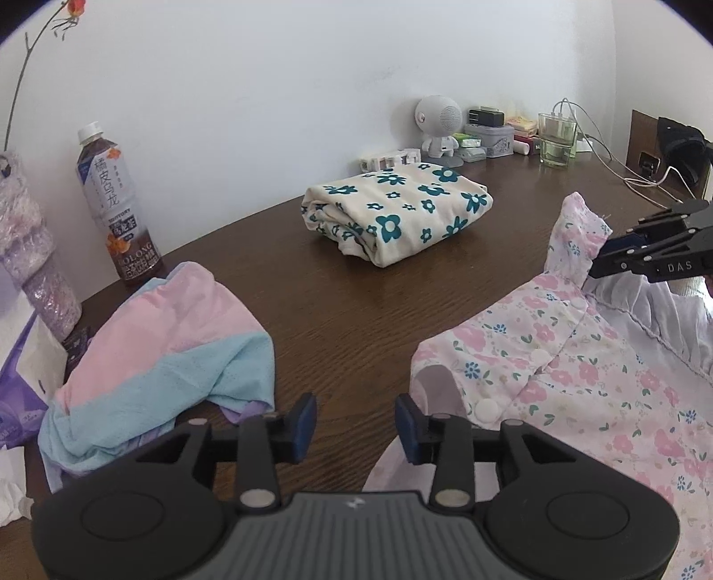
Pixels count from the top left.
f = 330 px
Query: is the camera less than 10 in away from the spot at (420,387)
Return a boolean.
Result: True
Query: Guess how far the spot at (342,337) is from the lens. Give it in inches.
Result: 9.6 in
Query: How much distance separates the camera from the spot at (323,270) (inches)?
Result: 12.4 in
